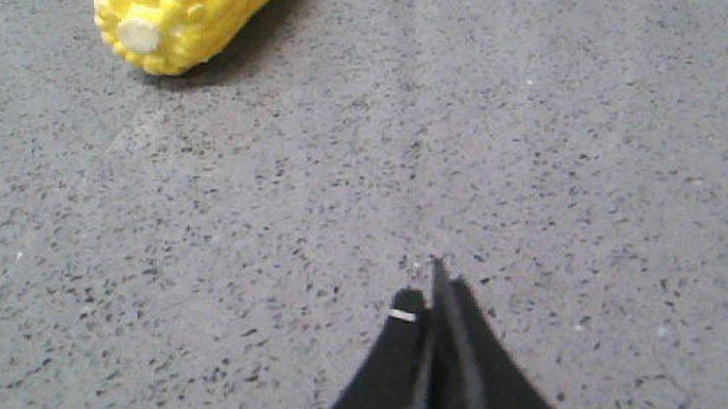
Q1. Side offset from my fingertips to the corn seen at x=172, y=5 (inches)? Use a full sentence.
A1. Measured sideways from the fingers, the position of the corn seen at x=172, y=5 is 3.8 inches to the left.

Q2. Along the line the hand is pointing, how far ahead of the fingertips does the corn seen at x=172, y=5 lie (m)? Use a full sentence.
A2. Measured along the approach axis, the fingertips are short of the corn seen at x=172, y=5 by 0.165 meters.

